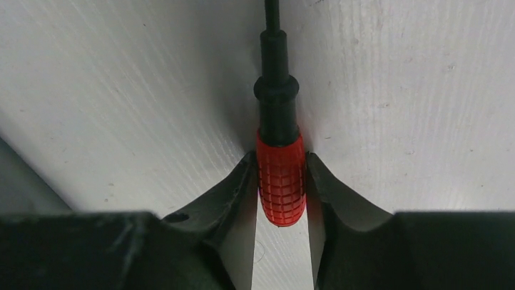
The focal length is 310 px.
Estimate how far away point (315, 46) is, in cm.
11.2
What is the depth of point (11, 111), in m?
0.126
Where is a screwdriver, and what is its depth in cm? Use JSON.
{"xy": [279, 145], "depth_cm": 12.5}
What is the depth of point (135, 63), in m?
0.114
